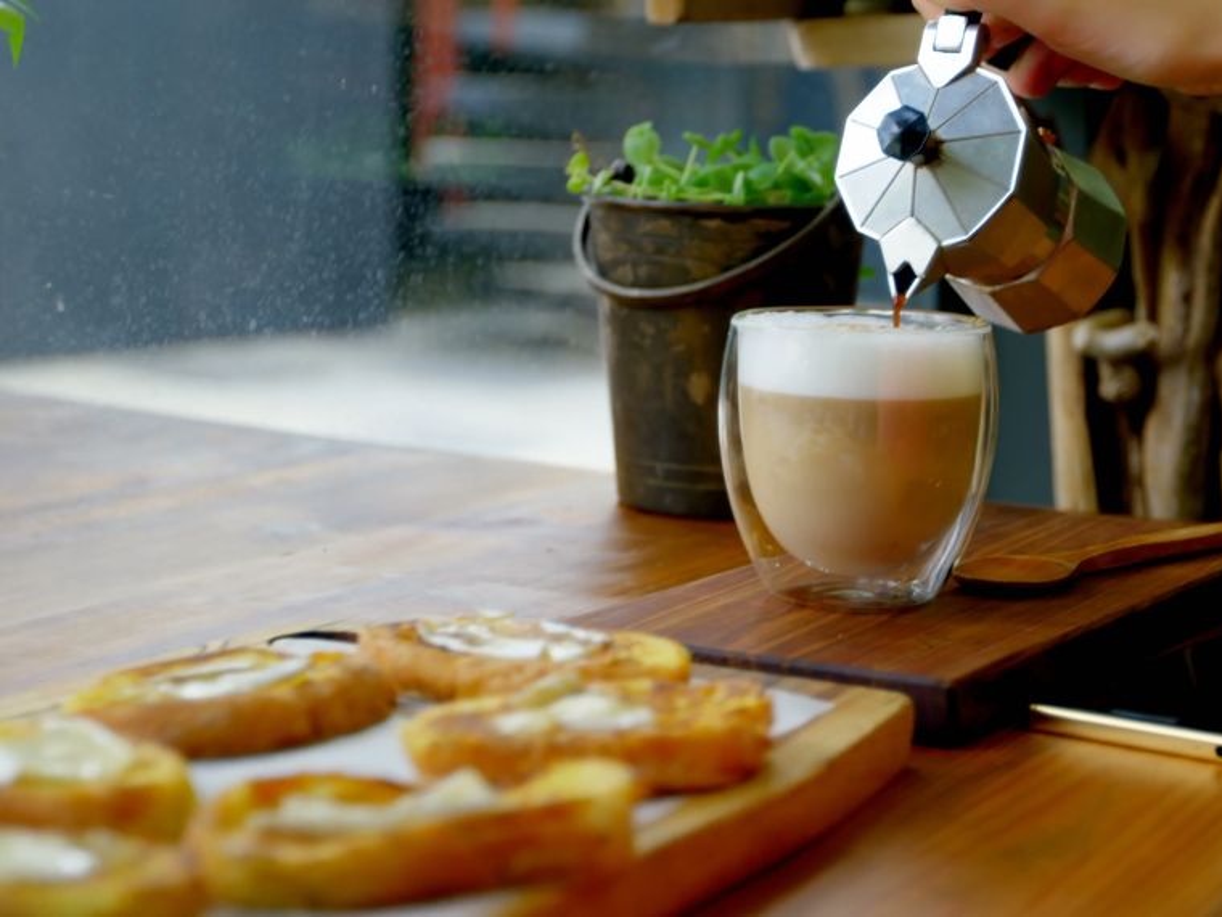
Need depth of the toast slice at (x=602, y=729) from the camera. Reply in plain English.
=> 74.9 centimetres, roughly.
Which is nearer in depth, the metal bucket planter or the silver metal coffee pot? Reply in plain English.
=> the silver metal coffee pot
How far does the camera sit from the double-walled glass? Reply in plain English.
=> Its depth is about 92.9 centimetres.
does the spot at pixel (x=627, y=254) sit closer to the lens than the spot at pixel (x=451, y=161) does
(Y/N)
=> Y
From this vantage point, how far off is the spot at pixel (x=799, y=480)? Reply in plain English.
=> That's 93.9 centimetres.
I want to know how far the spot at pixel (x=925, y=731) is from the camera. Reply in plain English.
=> Approximately 84.4 centimetres.
